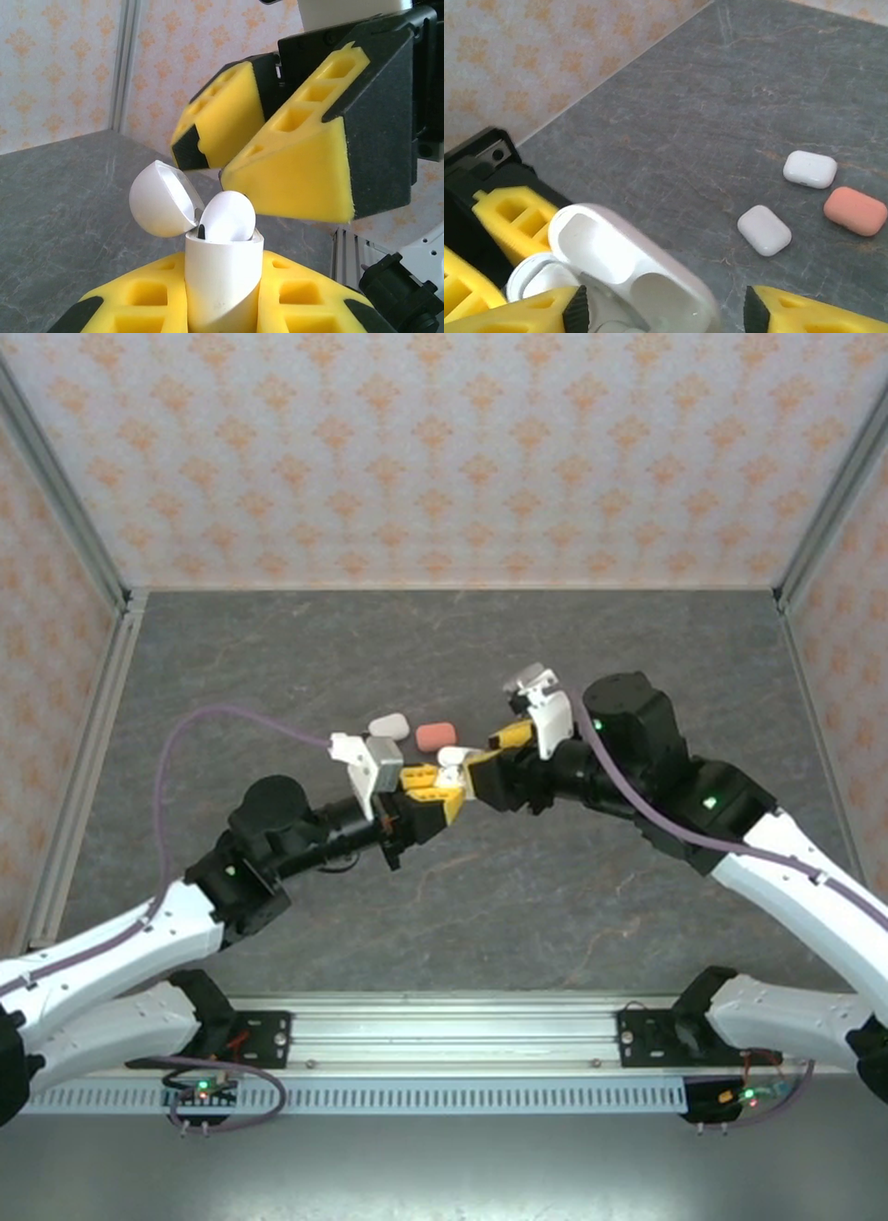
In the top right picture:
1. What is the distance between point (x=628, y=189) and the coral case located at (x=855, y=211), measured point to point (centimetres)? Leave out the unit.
29.9
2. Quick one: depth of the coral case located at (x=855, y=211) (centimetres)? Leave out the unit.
37.1
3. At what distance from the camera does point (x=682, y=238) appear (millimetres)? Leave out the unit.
437
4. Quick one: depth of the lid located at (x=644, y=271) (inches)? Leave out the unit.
3.8
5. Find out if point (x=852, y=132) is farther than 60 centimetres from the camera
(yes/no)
no
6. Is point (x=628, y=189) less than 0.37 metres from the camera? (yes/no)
no
